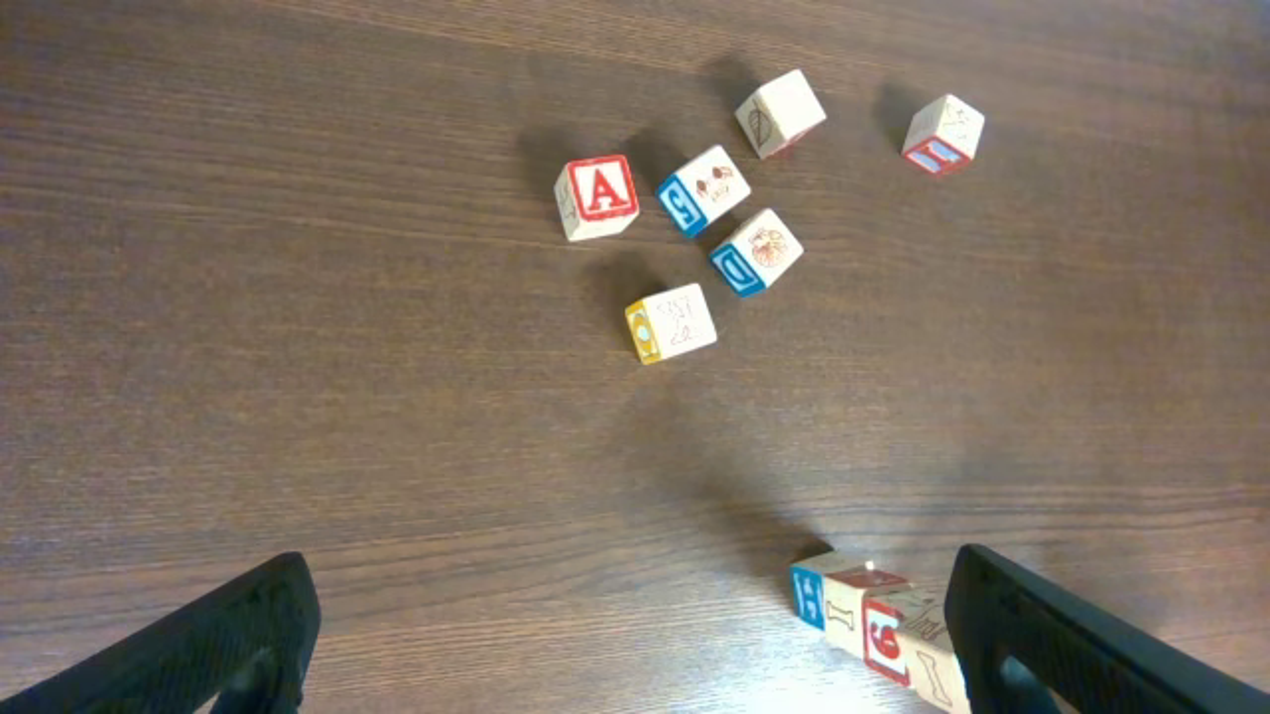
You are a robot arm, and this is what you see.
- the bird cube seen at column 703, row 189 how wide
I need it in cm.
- 4.1 cm
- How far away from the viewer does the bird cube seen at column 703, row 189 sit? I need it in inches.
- 12.7 in
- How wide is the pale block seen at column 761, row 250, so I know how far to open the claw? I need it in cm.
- 4.1 cm
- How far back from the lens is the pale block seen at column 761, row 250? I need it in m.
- 0.328 m
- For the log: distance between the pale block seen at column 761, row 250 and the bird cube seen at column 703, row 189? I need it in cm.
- 4.3 cm
